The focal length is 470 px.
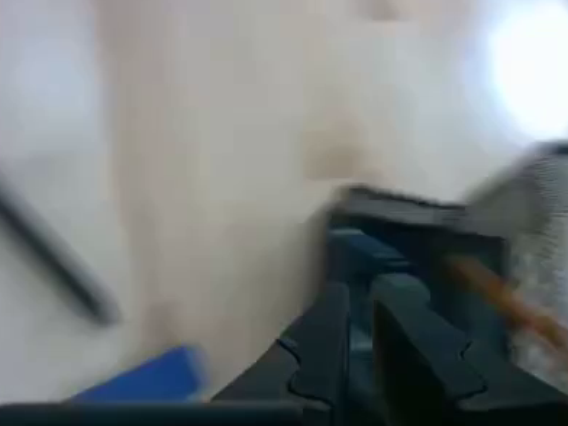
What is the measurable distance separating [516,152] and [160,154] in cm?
19.9

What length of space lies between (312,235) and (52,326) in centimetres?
11.4

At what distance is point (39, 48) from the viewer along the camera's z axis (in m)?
0.228

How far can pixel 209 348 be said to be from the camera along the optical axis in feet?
0.653

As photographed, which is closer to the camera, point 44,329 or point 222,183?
point 44,329

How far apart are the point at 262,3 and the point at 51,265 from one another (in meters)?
0.173

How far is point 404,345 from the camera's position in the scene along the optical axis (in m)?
0.076

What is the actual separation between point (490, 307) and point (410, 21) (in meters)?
0.186

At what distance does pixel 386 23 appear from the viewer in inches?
11.05

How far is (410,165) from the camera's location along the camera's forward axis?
251mm

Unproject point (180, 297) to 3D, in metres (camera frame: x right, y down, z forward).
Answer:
(-0.043, 0.036, 0.204)

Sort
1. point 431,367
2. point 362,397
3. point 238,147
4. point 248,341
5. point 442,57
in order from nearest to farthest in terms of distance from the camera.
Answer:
point 431,367 → point 362,397 → point 248,341 → point 238,147 → point 442,57

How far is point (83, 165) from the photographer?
214 mm

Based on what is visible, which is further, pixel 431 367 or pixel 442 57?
pixel 442 57

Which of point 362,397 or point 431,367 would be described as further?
point 362,397

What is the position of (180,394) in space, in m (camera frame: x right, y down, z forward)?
(-0.040, 0.070, 0.184)

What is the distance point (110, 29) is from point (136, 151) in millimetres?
66

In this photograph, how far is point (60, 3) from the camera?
9.38 inches

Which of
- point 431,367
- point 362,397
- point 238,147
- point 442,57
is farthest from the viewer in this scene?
point 442,57

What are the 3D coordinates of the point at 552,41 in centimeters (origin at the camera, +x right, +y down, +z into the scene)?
(18.3, -11.7, 30.9)

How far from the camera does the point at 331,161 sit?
0.241 meters

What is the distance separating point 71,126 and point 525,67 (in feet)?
0.875

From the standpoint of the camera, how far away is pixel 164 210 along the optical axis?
21.5 centimetres
